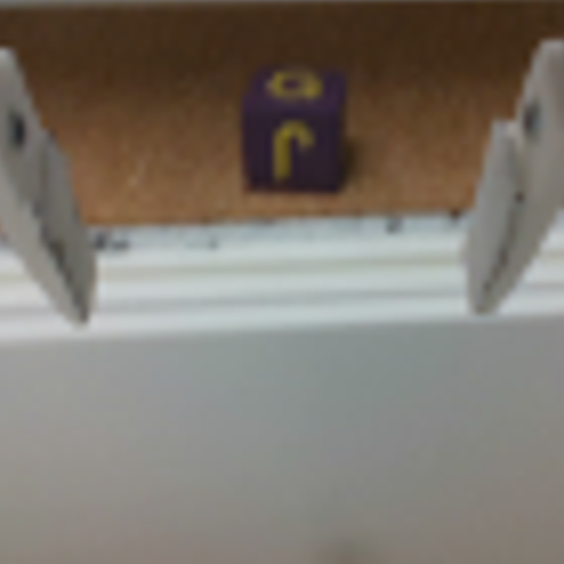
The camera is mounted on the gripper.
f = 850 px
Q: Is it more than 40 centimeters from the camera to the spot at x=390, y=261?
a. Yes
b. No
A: b.
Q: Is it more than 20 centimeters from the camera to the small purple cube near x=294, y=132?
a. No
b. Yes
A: b.
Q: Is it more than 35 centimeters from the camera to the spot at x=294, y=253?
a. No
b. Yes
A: a.
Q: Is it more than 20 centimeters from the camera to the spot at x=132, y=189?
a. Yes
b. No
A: a.
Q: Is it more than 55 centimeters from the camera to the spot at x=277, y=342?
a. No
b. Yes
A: a.
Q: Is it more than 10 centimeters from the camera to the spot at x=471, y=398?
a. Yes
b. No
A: a.
